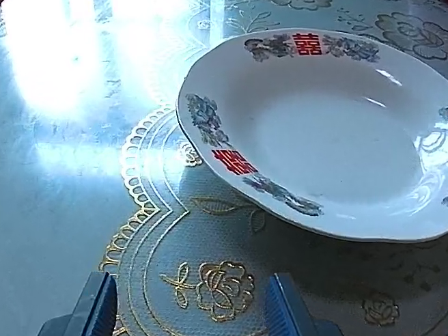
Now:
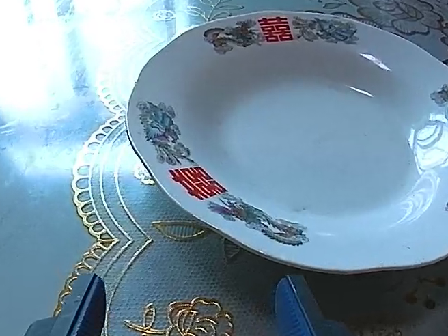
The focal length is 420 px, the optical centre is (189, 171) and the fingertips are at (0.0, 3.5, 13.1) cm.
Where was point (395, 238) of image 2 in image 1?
[397, 220]
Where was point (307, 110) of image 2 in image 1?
[330, 115]
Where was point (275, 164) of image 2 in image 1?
[299, 156]
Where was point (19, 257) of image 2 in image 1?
[70, 218]
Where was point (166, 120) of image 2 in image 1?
[210, 111]
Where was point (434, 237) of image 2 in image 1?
[429, 222]
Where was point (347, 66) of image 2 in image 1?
[366, 80]
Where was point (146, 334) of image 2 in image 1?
[179, 287]
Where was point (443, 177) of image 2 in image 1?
[443, 178]
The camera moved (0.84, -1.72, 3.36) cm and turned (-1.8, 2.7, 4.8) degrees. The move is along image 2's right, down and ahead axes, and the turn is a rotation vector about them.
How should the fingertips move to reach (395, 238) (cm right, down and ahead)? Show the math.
In image 1: (397, 220)
Lens distortion: too large to triangulate
Depth by eye: about 15.5 cm
Right of the camera: about 8.4 cm
Down from the camera: about 2.7 cm
From the fingertips = (right, down, depth) - fingertips = (8.4, 2.7, 15.5) - (0.0, 3.5, 13.1) = (8.4, -0.8, 2.4) cm
Would the fingertips close on that exact spot? no
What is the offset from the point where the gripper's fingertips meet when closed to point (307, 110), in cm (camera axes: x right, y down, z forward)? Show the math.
In image 1: (330, 115)
Lens distortion: too large to triangulate
Depth by eye: about 24.2 cm
Right of the camera: about 7.1 cm
Down from the camera: about -3.6 cm
From the fingertips = (right, down, depth) - fingertips = (7.1, -3.6, 24.2) - (0.0, 3.5, 13.1) = (7.1, -7.1, 11.1) cm
Would the fingertips close on that exact spot? no
